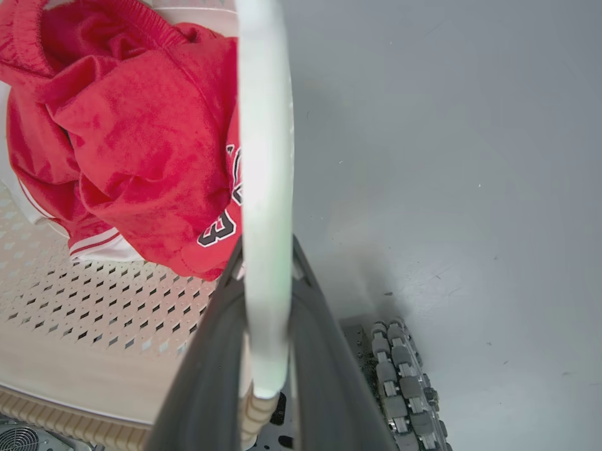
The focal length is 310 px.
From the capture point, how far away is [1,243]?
22.9cm

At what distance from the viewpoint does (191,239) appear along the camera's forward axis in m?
0.204

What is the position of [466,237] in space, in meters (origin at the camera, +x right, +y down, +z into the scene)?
(0.224, 0.015, 0.449)

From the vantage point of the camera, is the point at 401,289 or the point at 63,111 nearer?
the point at 63,111

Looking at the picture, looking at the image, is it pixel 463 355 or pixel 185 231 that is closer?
pixel 185 231

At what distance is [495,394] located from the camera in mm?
508

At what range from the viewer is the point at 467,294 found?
47.0cm

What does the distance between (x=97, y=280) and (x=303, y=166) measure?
0.307 metres

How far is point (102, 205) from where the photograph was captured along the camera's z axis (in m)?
0.186

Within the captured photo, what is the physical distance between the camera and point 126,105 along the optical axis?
0.176 meters

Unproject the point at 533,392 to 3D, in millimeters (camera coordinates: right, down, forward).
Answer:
(353, 254, 498)

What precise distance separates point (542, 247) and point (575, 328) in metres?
0.135

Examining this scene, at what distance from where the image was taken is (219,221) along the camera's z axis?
198 mm

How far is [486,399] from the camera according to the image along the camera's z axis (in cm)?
51.3

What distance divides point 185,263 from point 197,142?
0.084 metres

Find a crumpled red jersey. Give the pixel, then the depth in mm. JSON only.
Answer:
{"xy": [133, 143], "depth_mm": 179}

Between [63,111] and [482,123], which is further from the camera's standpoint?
[482,123]

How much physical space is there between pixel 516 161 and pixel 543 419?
41.1cm
